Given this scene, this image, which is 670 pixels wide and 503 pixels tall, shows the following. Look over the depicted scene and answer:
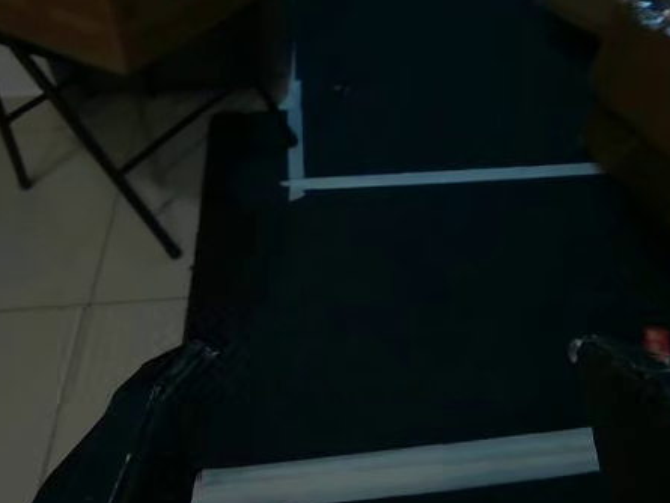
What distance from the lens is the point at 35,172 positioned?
1.363m

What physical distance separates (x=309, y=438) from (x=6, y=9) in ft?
2.465

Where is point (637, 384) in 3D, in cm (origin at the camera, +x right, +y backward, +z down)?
(4.3, -8.5, 1.9)

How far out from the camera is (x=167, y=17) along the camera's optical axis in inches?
34.27

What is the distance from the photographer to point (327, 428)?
896 millimetres

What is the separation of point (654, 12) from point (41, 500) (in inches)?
46.21

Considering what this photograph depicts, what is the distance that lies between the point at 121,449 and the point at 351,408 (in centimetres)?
86.8

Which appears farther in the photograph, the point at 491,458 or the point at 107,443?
the point at 491,458

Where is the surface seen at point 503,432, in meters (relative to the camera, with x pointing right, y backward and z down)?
(0.243, -0.873, 0.261)

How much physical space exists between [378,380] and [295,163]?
573 millimetres

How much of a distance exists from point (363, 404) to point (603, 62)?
30.59 inches

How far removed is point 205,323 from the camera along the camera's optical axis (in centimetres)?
104.6

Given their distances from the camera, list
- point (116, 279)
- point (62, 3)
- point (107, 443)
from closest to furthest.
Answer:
point (107, 443), point (62, 3), point (116, 279)

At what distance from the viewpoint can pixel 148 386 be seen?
8.5cm

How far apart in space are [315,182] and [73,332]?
545 mm

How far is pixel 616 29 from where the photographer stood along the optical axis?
3.619 ft

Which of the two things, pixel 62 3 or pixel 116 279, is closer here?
pixel 62 3

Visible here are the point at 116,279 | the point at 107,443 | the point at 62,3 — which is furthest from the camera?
the point at 116,279

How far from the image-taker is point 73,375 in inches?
39.17

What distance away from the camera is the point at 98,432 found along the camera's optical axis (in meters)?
0.078

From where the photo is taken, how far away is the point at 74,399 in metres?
0.963

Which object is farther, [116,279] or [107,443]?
[116,279]

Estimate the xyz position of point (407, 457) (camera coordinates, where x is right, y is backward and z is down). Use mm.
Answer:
(102, -857, 289)
